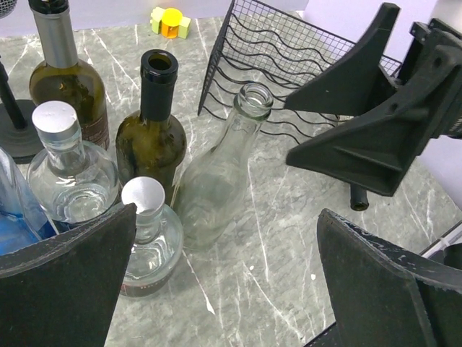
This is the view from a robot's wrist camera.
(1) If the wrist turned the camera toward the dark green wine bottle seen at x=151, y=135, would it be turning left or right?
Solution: left
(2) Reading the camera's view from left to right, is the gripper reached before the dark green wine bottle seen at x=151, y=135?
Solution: no
